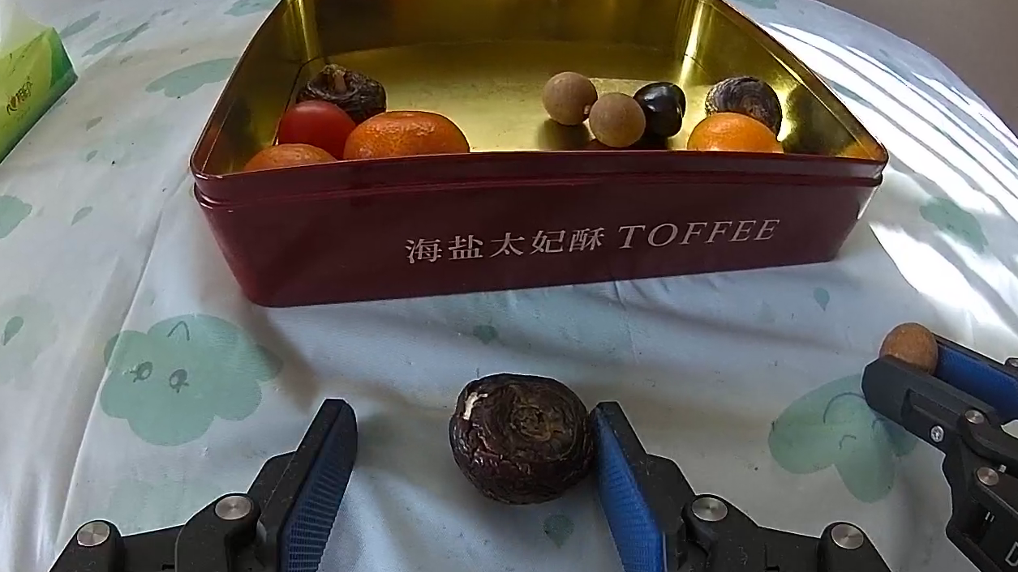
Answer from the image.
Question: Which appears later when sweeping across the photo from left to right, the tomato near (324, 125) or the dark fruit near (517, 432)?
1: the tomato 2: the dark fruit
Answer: 2

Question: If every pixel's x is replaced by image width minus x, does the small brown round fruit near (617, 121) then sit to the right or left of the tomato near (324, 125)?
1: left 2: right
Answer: 1

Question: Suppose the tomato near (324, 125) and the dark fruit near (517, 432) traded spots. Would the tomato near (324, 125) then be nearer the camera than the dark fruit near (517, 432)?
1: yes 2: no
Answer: 1

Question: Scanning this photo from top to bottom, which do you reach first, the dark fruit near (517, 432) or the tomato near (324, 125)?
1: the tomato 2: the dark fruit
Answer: 1

